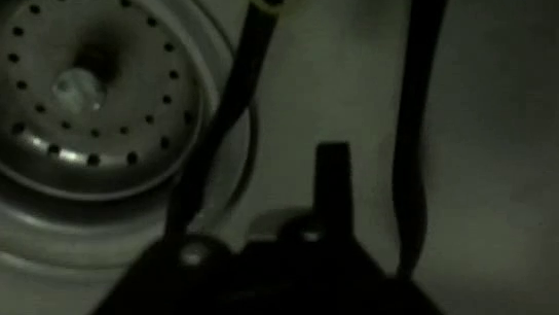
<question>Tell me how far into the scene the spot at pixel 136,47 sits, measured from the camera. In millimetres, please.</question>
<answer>215 mm</answer>
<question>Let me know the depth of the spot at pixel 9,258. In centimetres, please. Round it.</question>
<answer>25 cm</answer>
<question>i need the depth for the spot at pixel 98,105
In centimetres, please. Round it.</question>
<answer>23 cm</answer>
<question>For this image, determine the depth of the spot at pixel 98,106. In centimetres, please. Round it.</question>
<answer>23 cm</answer>
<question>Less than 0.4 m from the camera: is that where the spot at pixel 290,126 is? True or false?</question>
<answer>true</answer>
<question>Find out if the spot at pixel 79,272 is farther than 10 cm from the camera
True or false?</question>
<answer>true</answer>
